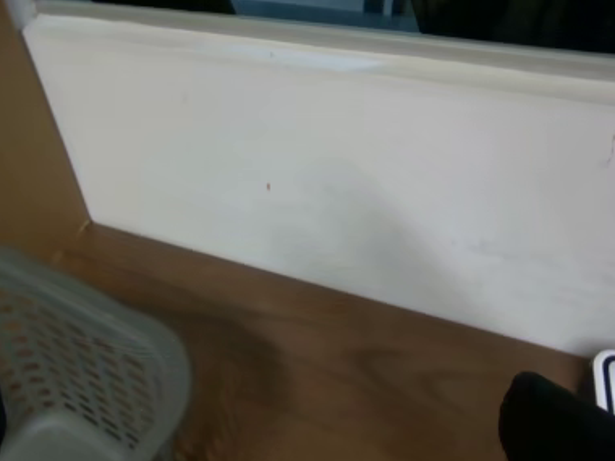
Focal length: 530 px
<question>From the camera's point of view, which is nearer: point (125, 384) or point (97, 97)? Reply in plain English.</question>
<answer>In the depth comparison of point (125, 384) and point (97, 97), the closer one is point (125, 384).</answer>
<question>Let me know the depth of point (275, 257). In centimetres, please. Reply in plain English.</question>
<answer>The range from the camera to point (275, 257) is 80.5 cm.</answer>
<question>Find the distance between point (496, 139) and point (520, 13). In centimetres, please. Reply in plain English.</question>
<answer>Straight-line distance, point (496, 139) to point (520, 13): 12.1 cm.</answer>
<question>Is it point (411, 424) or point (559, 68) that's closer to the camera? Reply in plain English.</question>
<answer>For point (411, 424) versus point (559, 68), closer to the camera is point (559, 68).</answer>
